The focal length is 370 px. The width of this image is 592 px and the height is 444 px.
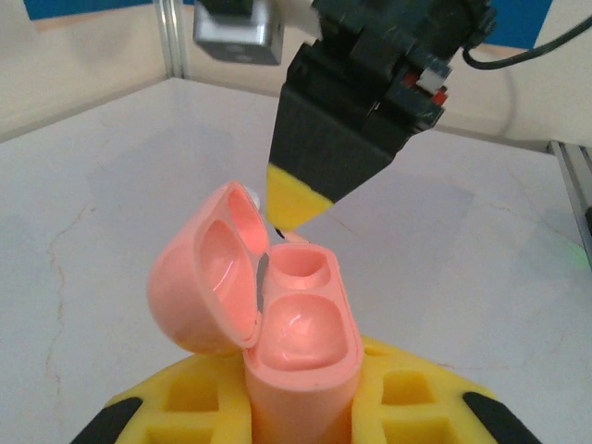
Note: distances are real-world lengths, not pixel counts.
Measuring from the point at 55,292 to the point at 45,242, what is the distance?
0.07 metres

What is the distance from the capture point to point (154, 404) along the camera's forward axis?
0.201ft

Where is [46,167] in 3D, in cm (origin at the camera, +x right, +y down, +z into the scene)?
(-30.4, -6.5, 43.9)

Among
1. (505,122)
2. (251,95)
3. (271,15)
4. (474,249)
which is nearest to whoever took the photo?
(271,15)

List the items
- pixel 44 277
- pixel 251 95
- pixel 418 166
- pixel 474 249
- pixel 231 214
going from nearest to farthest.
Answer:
pixel 231 214
pixel 44 277
pixel 474 249
pixel 418 166
pixel 251 95

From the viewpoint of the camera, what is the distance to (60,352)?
24.8 cm

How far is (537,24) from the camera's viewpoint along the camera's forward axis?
1.689ft

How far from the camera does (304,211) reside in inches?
6.79

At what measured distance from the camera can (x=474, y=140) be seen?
0.57 meters

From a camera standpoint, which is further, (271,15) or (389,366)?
(271,15)

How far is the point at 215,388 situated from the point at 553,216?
18.17 inches

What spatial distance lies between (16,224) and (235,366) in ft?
1.27

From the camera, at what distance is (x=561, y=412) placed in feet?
0.76

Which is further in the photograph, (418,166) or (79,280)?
(418,166)

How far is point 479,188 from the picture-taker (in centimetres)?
45.2

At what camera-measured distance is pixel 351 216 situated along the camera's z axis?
1.283 feet

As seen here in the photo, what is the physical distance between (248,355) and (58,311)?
0.911 feet

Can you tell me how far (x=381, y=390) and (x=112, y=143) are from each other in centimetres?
53.0

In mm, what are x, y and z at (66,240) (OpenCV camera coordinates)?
(-216, 18, 338)

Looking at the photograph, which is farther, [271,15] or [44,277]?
[44,277]

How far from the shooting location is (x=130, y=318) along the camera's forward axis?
273 mm

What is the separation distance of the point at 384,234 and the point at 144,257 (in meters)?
0.23

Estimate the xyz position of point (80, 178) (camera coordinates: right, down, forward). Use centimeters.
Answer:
(-25.3, -5.1, 42.4)
